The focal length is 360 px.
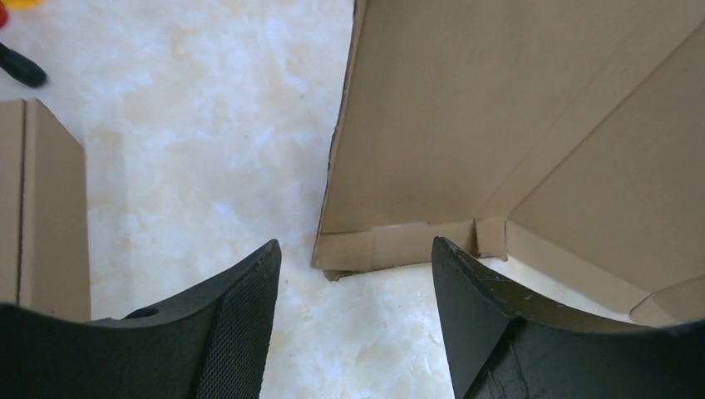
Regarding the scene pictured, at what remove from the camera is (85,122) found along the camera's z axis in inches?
10.93

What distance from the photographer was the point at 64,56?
0.297 metres

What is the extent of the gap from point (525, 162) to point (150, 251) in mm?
265

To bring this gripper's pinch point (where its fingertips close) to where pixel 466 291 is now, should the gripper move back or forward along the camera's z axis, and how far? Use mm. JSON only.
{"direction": "back", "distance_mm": 50}

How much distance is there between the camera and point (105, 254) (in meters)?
0.243

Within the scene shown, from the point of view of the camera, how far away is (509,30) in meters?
0.148

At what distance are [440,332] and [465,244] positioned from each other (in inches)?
2.89

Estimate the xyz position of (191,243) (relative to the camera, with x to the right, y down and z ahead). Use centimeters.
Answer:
(-12.0, 3.1, 25.6)

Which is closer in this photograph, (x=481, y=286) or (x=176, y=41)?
(x=481, y=286)

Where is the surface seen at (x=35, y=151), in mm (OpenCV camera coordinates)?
(-183, -27, 202)

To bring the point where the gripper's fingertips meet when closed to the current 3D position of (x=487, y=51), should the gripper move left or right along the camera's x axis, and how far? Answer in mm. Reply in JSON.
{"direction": "right", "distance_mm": 56}

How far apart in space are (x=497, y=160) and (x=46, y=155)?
276 mm

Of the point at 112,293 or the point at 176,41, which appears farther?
the point at 176,41

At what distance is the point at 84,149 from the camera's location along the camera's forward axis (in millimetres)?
268

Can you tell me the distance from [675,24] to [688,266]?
6.73 inches

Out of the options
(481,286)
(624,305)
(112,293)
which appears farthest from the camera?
(624,305)

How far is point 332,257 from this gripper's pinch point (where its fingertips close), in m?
0.113

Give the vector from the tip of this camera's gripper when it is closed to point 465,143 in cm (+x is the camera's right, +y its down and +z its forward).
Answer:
(6.2, -5.2, 5.8)

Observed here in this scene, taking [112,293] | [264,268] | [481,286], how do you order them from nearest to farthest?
[481,286] → [264,268] → [112,293]

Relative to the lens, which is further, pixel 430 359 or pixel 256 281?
pixel 430 359

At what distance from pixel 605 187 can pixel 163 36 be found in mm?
381

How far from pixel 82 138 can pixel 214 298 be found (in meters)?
0.269

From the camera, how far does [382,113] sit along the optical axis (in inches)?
6.70

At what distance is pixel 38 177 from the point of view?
20.0cm

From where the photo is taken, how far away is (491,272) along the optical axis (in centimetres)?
10.9

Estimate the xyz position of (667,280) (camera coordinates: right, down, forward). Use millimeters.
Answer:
(228, 60, 262)

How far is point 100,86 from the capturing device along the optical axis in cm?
29.2
